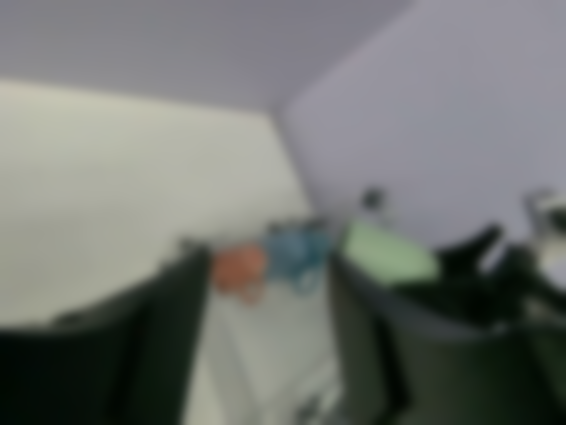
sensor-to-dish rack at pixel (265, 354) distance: 62.5 cm
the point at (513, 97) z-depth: 68.1 cm
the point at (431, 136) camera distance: 78.0 cm
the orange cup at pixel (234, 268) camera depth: 50.2 cm
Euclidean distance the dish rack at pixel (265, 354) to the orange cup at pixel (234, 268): 21.7 cm
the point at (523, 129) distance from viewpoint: 68.1 cm
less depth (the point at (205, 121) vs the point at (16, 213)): the point at (16, 213)
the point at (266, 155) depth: 88.2 cm
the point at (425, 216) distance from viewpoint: 81.4 cm
